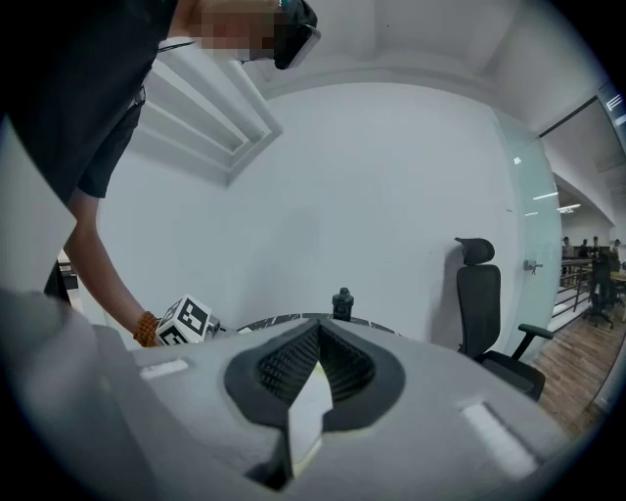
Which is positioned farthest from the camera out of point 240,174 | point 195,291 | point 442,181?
point 240,174

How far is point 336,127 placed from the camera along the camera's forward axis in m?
0.940

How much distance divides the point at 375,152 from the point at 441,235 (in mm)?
711

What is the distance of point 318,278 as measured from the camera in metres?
0.988

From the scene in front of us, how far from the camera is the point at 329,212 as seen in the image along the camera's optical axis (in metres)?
0.968

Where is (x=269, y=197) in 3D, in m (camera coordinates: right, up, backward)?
(-0.349, 0.397, -1.090)

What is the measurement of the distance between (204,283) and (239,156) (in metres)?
1.191

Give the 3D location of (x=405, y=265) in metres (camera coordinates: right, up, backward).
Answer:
(0.574, -0.111, -0.843)

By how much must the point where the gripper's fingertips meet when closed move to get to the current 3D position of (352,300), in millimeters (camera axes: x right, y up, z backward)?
(160, -158, -456)

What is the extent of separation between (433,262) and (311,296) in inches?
33.27

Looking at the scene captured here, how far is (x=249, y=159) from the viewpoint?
1149 mm

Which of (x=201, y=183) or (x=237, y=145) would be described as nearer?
(x=201, y=183)

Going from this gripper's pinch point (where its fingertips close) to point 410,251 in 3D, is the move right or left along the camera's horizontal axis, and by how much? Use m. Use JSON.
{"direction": "right", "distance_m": 0.610}

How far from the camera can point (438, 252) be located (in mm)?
780

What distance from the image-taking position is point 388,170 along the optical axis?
857 millimetres

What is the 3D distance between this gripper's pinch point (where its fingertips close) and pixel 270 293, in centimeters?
108.0

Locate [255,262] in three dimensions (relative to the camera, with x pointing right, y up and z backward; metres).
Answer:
(-0.466, -0.116, -1.125)

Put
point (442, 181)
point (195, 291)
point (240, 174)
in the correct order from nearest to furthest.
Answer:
1. point (442, 181)
2. point (195, 291)
3. point (240, 174)

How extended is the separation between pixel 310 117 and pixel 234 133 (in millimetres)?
692

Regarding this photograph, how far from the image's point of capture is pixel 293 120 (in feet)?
3.402

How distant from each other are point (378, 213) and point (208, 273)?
54.60 inches

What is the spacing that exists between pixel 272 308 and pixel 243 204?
35.04 inches

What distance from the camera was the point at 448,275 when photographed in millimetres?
757

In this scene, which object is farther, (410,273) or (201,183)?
(201,183)

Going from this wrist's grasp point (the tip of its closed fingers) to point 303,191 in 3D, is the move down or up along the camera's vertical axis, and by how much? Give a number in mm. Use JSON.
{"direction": "up", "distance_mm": 459}

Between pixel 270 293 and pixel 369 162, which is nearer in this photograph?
pixel 369 162

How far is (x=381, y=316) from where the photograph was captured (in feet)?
2.878
